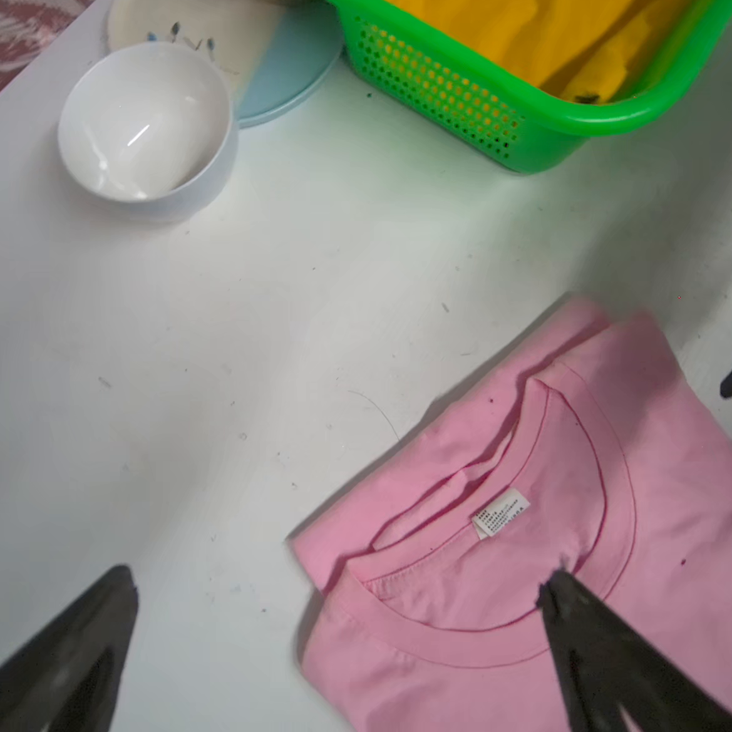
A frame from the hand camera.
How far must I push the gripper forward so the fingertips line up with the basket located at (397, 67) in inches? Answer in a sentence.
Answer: The along-axis distance from the fingertips to the basket works out to 11.7 in.
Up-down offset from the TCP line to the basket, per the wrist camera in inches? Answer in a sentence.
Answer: From the hand camera's perspective, the basket is offset from the gripper centerline by 4.7 in up.
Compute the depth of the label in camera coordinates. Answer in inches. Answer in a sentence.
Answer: Looking through the camera, the label is about 10.6 in away.
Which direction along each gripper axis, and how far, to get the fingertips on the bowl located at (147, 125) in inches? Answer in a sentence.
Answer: To bring the fingertips to the bowl, the gripper must move 5.7 in left, 3.4 in up and 11.3 in forward.
